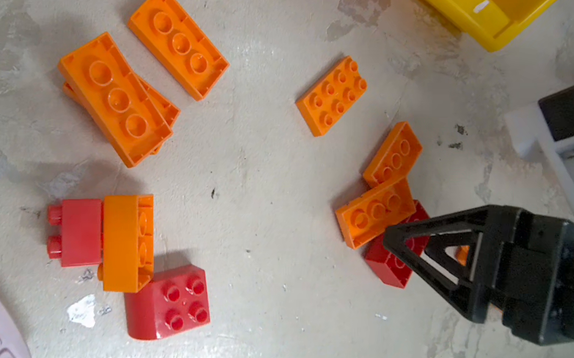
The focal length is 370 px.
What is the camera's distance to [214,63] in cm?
24.3

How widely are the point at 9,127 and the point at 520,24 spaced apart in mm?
440

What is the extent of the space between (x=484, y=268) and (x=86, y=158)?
24.1 centimetres

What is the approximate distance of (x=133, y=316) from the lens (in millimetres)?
207

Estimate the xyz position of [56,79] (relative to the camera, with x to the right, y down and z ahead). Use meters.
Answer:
(-0.132, -0.054, 0.187)

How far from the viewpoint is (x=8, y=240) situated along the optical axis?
170mm

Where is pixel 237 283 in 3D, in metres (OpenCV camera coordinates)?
(-0.037, 0.069, 0.261)

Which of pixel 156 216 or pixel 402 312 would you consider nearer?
pixel 156 216

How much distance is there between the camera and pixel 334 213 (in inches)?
12.61

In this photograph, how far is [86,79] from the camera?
174 millimetres

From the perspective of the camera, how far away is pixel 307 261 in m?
0.301

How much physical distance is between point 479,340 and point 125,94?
0.430 meters

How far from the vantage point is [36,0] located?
181 millimetres

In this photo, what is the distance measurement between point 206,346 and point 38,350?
10.5 centimetres

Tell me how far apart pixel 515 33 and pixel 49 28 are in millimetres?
411

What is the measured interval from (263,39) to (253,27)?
11 millimetres

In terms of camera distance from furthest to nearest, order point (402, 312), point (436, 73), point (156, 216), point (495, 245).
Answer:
point (436, 73) > point (402, 312) > point (495, 245) > point (156, 216)

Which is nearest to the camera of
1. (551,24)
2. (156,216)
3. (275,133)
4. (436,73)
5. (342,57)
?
(156,216)

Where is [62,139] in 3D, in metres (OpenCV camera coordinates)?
(-0.129, -0.022, 0.189)

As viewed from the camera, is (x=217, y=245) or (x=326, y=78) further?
(x=326, y=78)

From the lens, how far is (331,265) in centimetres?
31.7

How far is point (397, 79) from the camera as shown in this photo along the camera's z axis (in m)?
0.375

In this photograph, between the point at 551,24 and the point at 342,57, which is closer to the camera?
the point at 342,57
